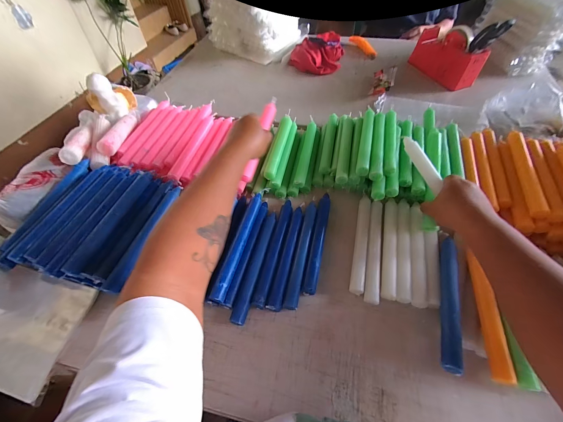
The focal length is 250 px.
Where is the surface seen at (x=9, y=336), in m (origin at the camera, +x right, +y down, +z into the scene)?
(-0.411, 0.190, 0.382)

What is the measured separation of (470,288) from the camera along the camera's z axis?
14.62 inches

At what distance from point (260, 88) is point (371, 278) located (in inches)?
26.58

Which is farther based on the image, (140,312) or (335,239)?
(335,239)

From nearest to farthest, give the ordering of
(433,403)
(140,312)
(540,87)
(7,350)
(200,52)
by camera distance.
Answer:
(140,312), (433,403), (7,350), (540,87), (200,52)

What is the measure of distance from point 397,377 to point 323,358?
0.325 ft

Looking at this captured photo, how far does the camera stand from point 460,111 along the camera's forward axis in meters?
0.67

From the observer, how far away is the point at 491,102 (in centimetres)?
63.8

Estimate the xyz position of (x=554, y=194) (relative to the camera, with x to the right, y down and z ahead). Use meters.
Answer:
(0.423, -0.026, 0.391)

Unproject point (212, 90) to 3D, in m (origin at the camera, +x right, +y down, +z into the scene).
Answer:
(-0.219, -0.381, 0.802)

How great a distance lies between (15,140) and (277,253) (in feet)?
6.42

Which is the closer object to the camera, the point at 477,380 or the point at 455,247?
the point at 477,380

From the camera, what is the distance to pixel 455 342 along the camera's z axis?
32.2 centimetres

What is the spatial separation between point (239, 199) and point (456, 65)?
0.71 metres

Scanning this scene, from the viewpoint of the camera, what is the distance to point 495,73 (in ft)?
2.67

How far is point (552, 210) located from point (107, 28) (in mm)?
2516

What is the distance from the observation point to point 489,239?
12.08 inches

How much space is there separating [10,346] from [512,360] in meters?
0.69

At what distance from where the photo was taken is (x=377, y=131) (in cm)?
52.6

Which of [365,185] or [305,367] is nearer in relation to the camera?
[305,367]

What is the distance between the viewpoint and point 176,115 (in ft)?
2.00

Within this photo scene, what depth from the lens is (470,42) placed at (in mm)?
664

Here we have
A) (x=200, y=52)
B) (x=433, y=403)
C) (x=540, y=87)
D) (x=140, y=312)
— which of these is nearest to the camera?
(x=140, y=312)
